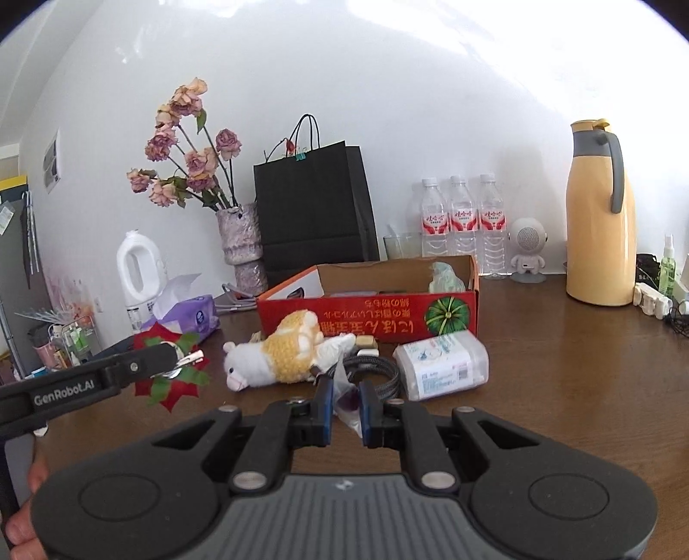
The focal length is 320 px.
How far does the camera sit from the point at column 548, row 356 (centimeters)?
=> 32.6 centimeters.
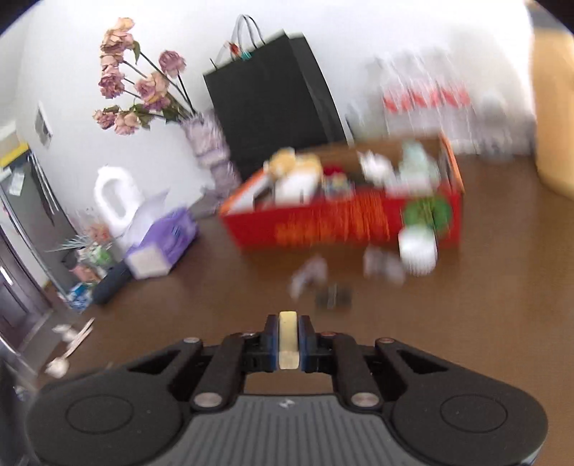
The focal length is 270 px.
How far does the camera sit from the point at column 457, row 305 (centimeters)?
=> 20.1 centimeters.
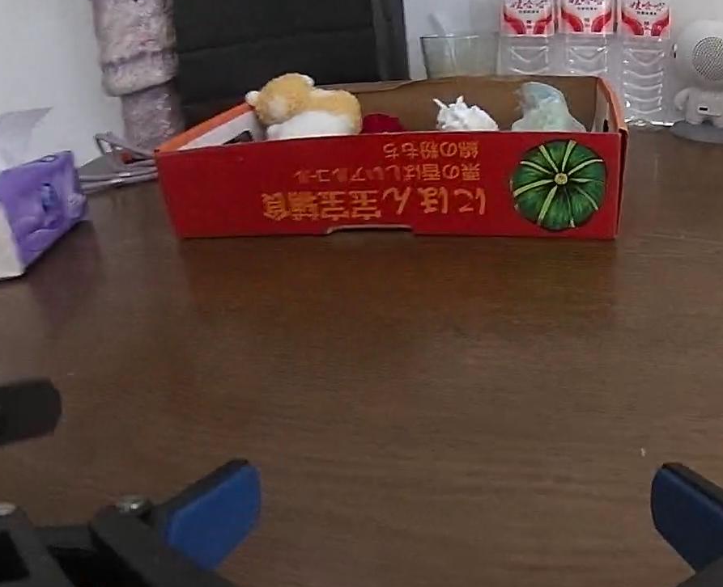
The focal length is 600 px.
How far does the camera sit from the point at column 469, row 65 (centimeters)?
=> 63.1 centimeters.
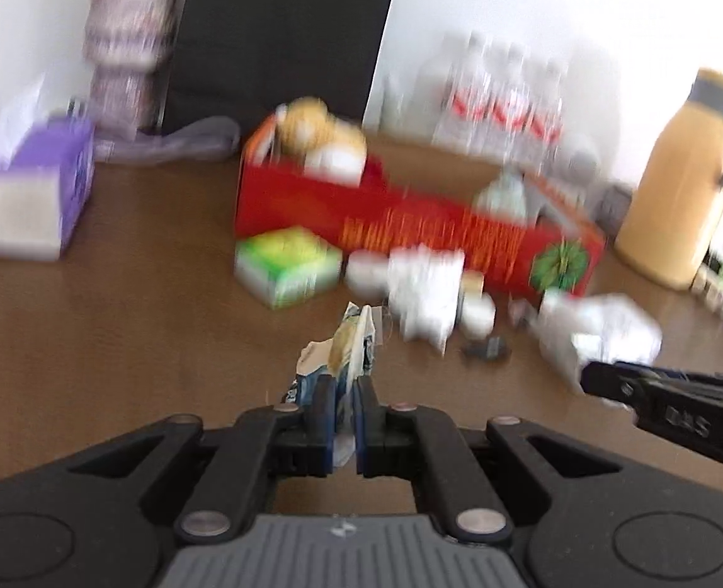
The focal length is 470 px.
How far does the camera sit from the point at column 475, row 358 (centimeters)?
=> 31.6 centimeters.
